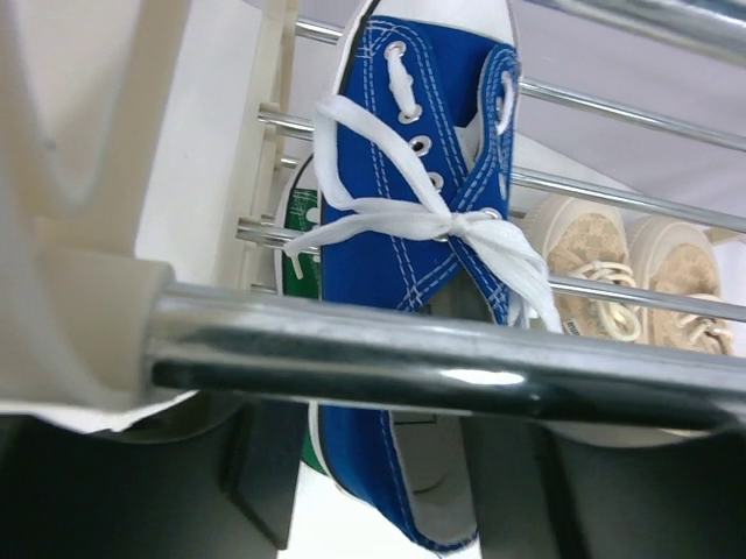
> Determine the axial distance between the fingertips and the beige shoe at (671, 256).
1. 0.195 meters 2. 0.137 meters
1.
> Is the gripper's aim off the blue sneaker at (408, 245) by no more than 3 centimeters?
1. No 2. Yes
2.
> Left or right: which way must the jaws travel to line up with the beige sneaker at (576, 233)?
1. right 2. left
1.
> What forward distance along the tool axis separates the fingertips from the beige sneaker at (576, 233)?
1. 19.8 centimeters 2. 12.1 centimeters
1.
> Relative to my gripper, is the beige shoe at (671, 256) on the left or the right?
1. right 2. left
1.
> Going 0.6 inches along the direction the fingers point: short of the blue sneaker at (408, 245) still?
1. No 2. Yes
2.
